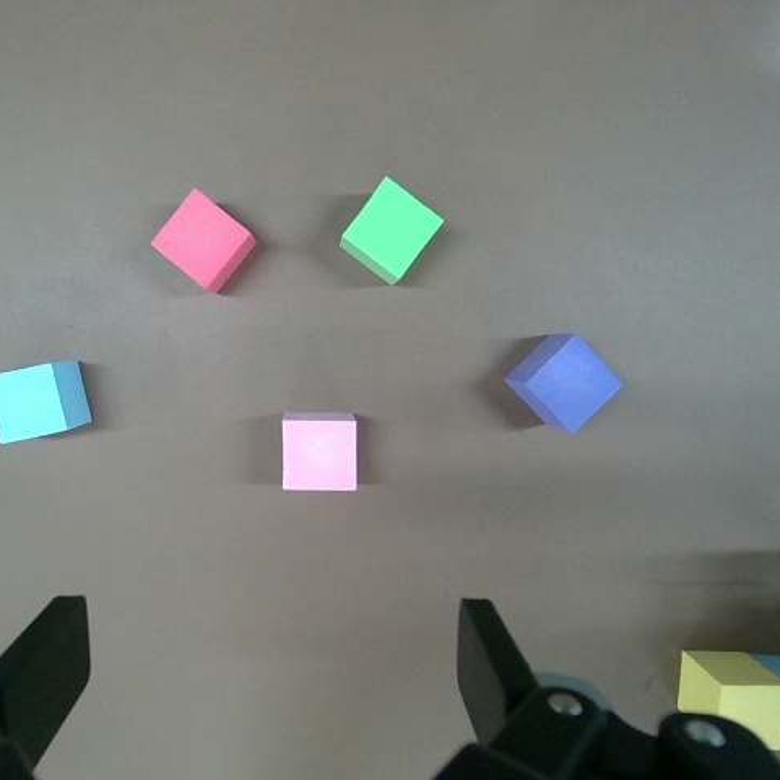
(1) From the tips of the fingers, how far is it to the purple block near 561,381?
a. 43 cm b. 22 cm
Solution: a
(2) For the green block near 392,228, what's the left/right correction for the gripper?
a. 7 cm to the left b. 7 cm to the right
Solution: b
(3) What's the distance from the claw tips to the pink block near 200,239?
a. 22 cm b. 41 cm
Solution: b
(4) Ignoring left-right and up-down, how far ahead of the fingers along the gripper's pointing direction is the green block near 392,228?
a. 36 cm b. 69 cm
Solution: a
